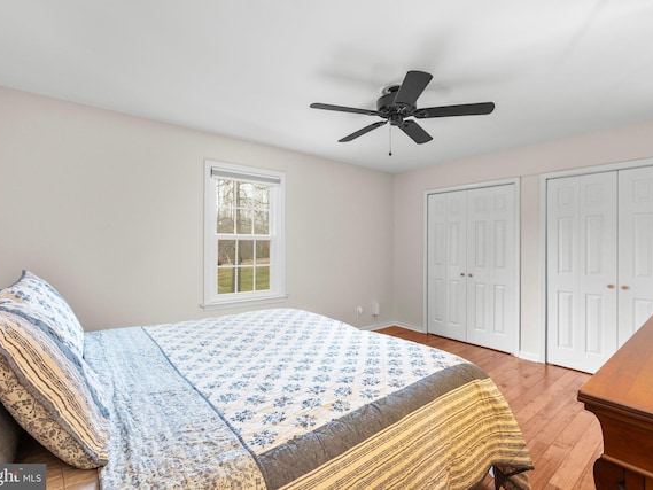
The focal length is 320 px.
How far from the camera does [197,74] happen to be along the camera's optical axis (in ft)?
7.24

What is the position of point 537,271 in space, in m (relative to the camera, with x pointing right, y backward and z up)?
(2.38, -3.58, -0.30)

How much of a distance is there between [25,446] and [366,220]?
4.15 m

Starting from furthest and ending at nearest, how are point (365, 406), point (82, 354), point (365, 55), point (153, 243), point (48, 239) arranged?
1. point (153, 243)
2. point (48, 239)
3. point (365, 55)
4. point (82, 354)
5. point (365, 406)

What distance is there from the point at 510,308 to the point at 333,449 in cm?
350

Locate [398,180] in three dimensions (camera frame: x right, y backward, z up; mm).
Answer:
(1138, -5037, 1003)

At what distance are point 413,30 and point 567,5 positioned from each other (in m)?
0.71

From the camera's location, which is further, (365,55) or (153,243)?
(153,243)

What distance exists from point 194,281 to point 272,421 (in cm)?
239

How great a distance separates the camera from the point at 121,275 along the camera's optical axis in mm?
2847

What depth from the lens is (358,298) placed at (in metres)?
4.61

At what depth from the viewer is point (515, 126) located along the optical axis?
306cm

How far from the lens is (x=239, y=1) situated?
1.56m

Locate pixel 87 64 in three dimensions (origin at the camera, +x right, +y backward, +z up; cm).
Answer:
(-153, -211, 115)

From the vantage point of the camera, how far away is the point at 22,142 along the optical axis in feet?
8.08

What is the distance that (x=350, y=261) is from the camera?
14.9 feet

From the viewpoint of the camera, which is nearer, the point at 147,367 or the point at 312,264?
the point at 147,367

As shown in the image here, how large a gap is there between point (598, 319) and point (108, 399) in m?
4.08

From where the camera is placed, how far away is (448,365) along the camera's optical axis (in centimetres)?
164

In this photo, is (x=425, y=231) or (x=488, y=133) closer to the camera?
(x=488, y=133)

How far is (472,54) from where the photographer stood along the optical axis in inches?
75.5

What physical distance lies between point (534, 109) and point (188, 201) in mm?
3216

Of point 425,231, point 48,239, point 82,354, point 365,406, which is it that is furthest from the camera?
point 425,231
